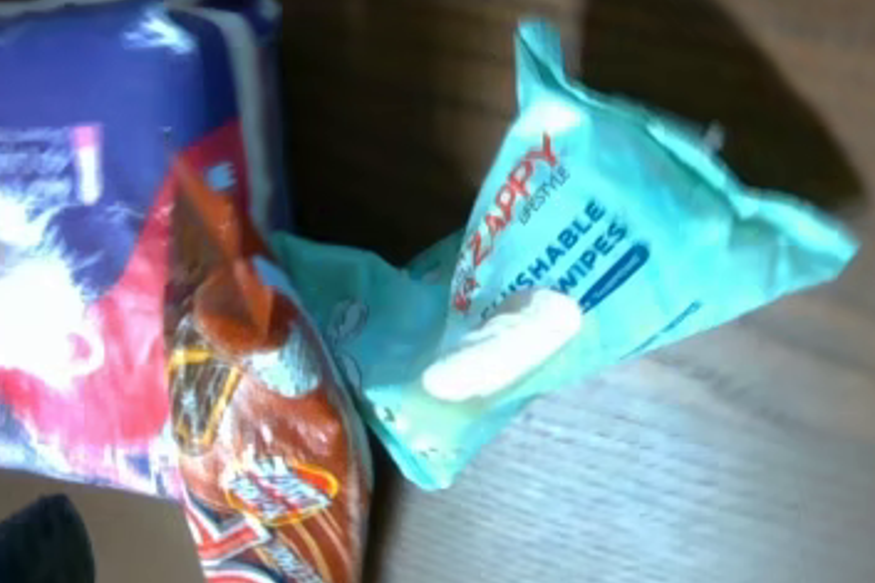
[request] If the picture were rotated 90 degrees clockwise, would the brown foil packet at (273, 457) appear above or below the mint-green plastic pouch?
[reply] above
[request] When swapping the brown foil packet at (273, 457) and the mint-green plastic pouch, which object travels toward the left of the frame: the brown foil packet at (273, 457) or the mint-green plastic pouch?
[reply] the mint-green plastic pouch
